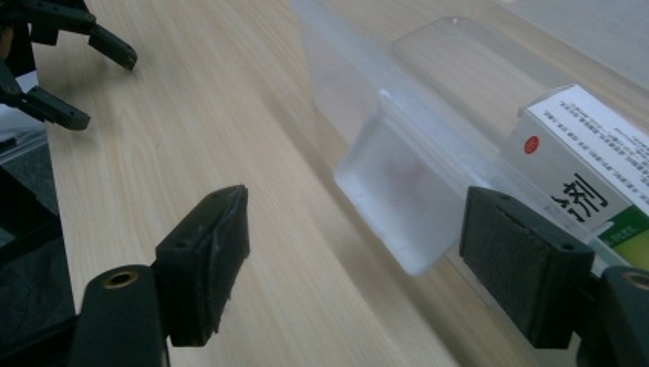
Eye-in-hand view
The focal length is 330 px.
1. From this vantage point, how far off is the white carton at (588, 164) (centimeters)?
12.0 centimeters
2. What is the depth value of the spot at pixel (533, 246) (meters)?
0.071 meters
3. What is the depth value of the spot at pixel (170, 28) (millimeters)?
356 millimeters
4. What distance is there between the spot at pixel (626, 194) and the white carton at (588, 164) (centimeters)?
1.5 centimeters
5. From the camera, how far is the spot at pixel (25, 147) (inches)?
46.2 inches
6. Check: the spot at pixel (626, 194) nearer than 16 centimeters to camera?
yep
